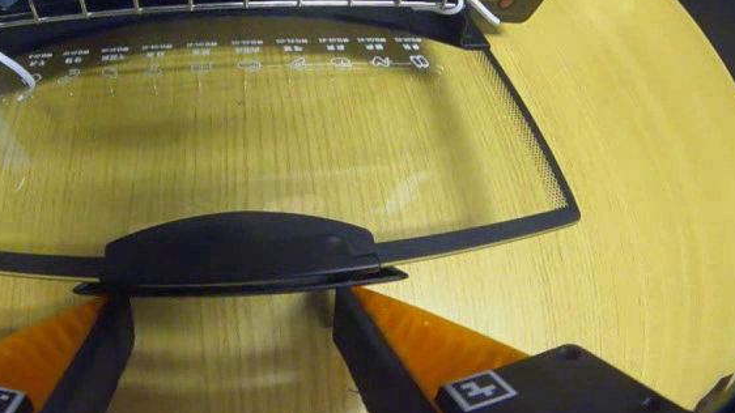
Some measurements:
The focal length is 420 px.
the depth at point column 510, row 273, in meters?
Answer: 0.180 meters.
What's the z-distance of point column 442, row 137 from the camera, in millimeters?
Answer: 193 millimeters.
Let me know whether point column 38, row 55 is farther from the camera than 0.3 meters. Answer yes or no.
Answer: No.
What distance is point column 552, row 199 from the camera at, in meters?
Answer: 0.197 meters.
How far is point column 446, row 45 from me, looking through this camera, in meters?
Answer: 0.220 meters.
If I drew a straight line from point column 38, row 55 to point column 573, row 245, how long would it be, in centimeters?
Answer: 29.5 centimeters.
